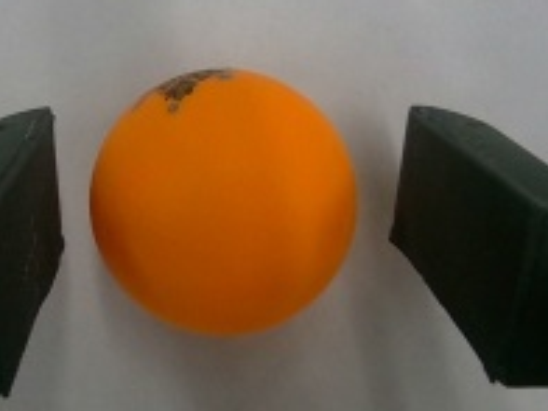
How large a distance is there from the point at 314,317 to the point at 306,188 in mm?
36

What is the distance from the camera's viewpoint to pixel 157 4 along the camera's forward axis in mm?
118

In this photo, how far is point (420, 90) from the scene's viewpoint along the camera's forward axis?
12.0 centimetres

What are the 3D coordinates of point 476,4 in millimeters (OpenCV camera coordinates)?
(39, -39, 122)

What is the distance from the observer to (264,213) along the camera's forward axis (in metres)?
0.085

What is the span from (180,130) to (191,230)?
1.4cm

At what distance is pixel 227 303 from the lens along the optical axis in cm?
8.9

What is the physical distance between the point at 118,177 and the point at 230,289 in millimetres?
23

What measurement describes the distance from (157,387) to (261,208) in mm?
46

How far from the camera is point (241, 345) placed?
0.370ft

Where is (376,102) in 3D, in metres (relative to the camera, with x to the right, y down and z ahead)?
(0.019, -0.020, 0.119)

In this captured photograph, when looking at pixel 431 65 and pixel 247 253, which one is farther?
pixel 431 65

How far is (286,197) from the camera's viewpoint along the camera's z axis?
0.086 meters

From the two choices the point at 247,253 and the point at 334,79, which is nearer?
the point at 247,253

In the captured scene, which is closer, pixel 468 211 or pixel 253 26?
pixel 468 211

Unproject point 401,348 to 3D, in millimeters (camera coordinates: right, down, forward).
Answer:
(22, 25, 115)

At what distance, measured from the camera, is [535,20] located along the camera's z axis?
12.2 cm

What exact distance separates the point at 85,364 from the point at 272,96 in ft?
0.200

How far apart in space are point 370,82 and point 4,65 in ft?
0.238

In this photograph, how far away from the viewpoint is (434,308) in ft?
0.380

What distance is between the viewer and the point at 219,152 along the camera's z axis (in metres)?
0.085
